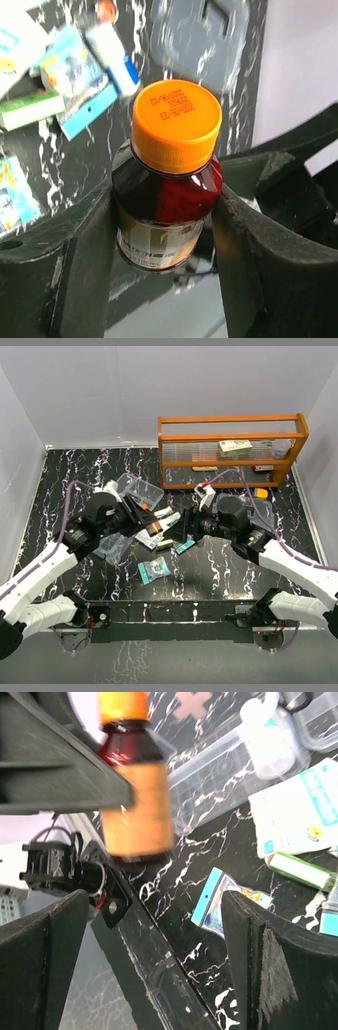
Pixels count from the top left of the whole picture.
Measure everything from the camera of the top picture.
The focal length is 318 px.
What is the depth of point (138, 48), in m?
0.404
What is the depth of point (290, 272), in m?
0.050
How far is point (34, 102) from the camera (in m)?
0.274
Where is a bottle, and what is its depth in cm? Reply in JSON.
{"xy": [169, 193], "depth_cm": 11.1}
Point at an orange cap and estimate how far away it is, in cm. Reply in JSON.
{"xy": [175, 123], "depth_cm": 9.8}
